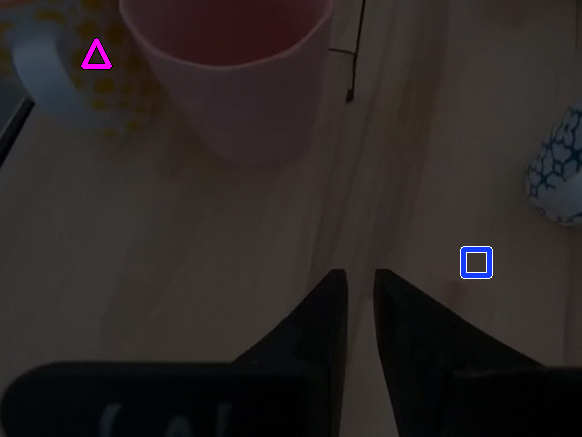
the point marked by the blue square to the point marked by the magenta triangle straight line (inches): 10.1
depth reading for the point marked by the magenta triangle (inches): 7.5
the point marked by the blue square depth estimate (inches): 10.4
